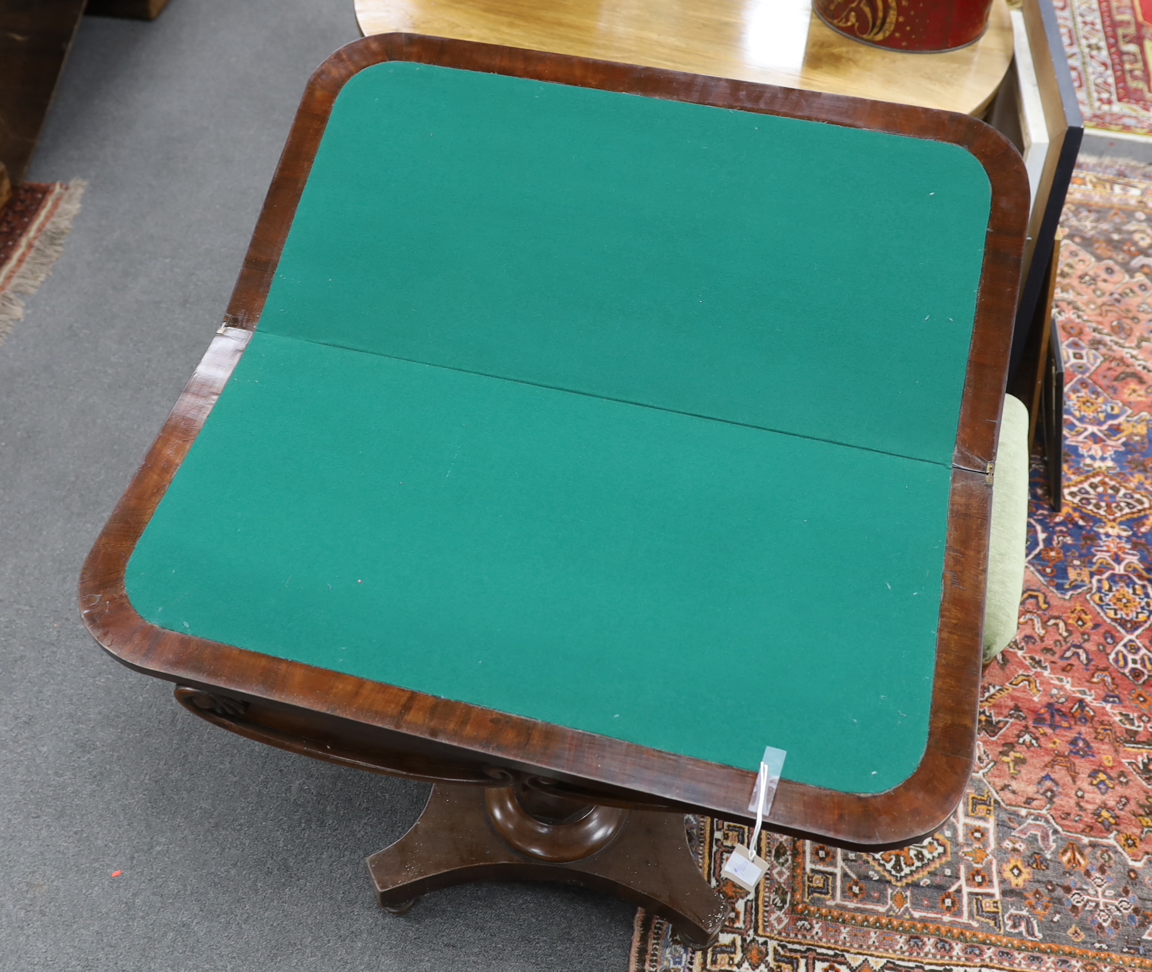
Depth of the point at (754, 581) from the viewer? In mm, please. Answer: Roughly 1533 millimetres
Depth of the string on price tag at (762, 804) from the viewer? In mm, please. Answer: Roughly 1397 millimetres
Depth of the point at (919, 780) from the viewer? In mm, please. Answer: Roughly 1415 millimetres
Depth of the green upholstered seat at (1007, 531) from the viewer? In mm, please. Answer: Roughly 1880 millimetres
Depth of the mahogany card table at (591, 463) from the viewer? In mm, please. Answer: Roughly 1619 millimetres
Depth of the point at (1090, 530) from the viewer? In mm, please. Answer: Roughly 2333 millimetres
